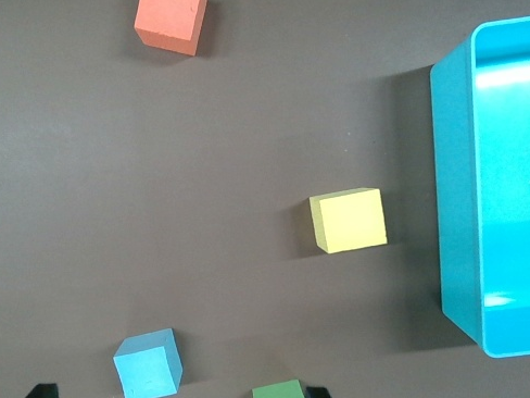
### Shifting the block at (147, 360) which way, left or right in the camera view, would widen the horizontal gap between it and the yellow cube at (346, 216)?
Left.

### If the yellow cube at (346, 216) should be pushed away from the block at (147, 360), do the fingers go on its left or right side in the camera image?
Left.

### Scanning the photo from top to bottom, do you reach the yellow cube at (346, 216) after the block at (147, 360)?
No.

